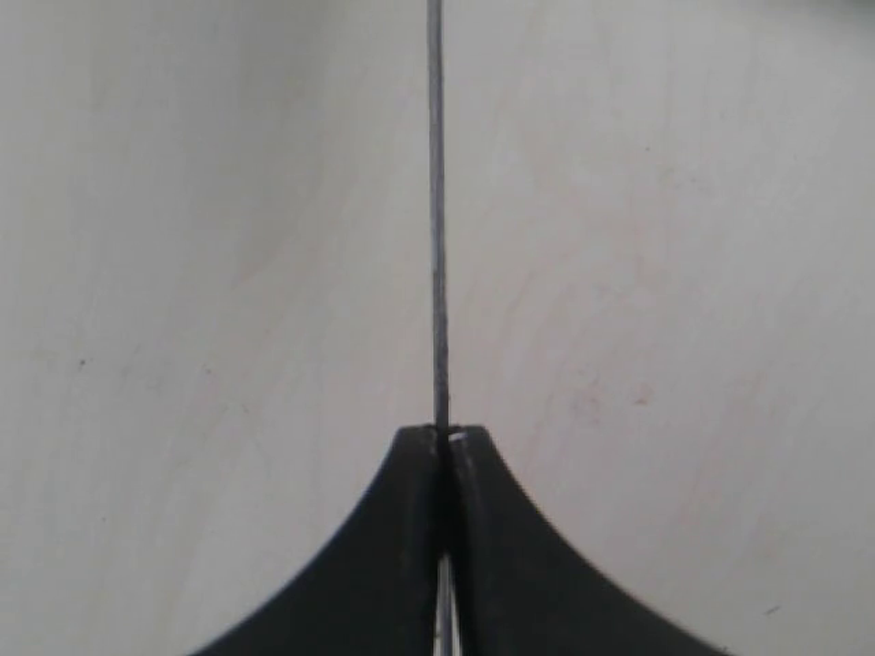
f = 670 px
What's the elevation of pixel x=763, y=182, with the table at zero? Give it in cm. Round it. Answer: 0 cm
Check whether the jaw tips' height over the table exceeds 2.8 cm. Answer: yes
